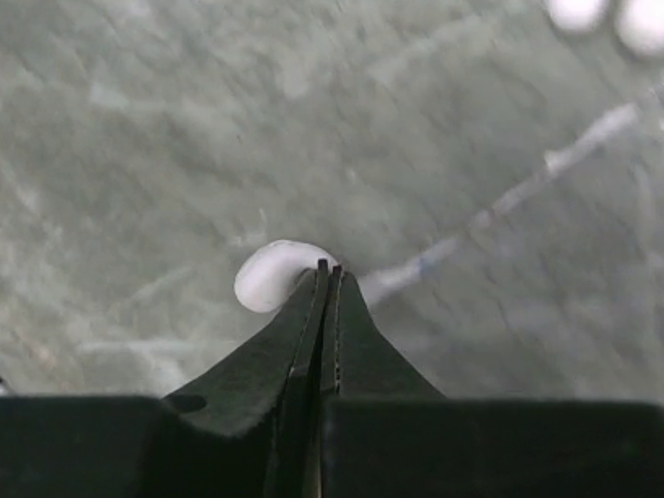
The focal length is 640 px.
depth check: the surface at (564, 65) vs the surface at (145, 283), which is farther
The surface at (145, 283)
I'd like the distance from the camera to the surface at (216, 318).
7 inches
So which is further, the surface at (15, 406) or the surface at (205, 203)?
The surface at (205, 203)
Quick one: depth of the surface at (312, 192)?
6 inches
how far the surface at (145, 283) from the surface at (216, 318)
1 inch
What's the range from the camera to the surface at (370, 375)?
3 inches
